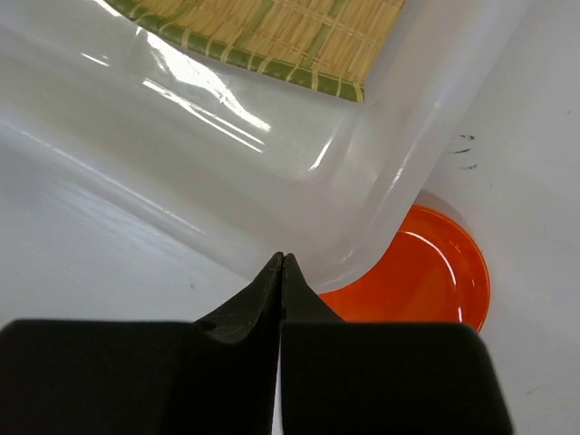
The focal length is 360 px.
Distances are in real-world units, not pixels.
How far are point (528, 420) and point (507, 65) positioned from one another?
11.79 inches

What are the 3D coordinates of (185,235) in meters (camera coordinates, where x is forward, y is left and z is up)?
(0.285, 0.090, -0.016)

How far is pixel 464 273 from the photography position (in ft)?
0.910

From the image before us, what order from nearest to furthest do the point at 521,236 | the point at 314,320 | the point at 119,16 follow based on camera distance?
the point at 314,320
the point at 119,16
the point at 521,236

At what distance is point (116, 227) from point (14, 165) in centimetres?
9.2

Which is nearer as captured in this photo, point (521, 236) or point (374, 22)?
point (374, 22)

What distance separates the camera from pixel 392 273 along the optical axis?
283mm

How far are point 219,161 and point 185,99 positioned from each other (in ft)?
0.168

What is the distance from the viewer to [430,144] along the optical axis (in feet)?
0.868

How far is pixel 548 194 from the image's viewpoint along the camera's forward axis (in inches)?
10.63

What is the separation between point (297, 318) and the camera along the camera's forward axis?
80 mm

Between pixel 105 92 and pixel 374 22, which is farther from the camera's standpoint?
pixel 105 92

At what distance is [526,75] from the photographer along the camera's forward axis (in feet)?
0.830

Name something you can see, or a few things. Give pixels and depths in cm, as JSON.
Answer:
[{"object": "orange plate", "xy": [426, 272], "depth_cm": 28.1}]

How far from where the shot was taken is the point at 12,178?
0.914 ft

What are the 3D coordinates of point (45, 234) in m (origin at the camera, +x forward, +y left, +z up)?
(0.288, 0.206, -0.016)

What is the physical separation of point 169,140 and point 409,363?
268 mm

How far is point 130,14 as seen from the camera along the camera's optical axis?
0.214 metres
